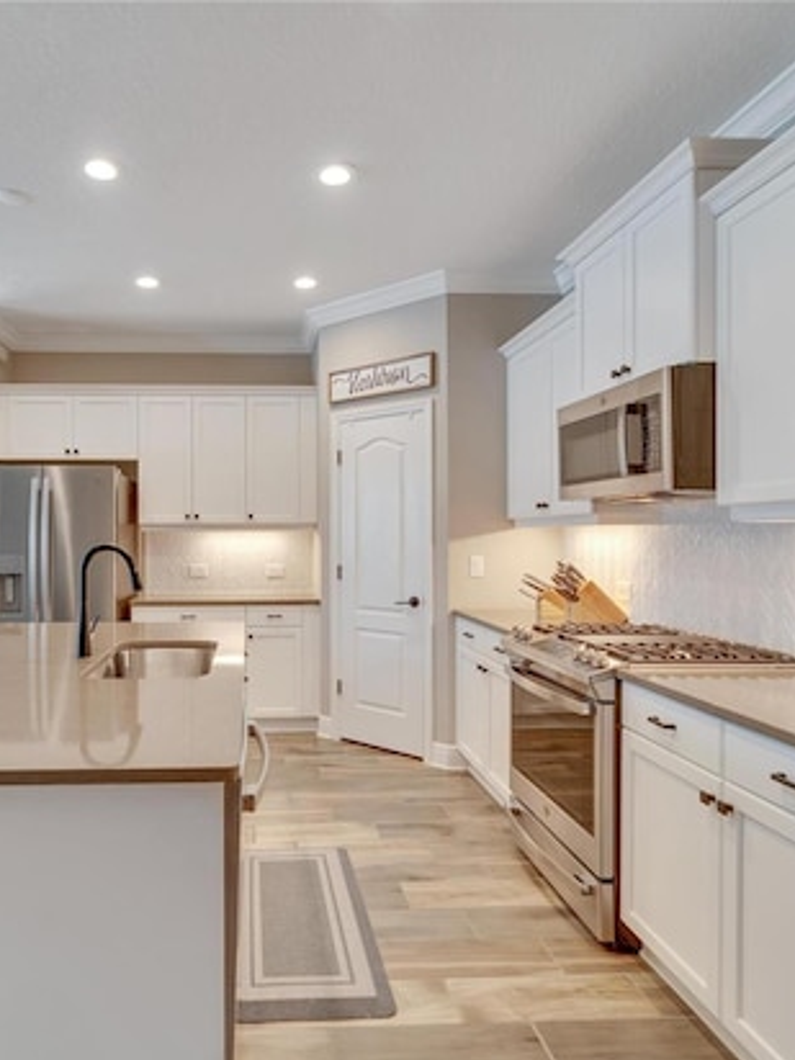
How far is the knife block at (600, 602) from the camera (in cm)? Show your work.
Edge pixels: (572, 614), (626, 614)
Real span ≈ 24.4 cm
Apparent span = 626 - 572 = 54 px
Focal length ≈ 770 px
Distance from the camera = focal length · real span / apparent span = 770 · 24.4 / 54 = 347.9 cm
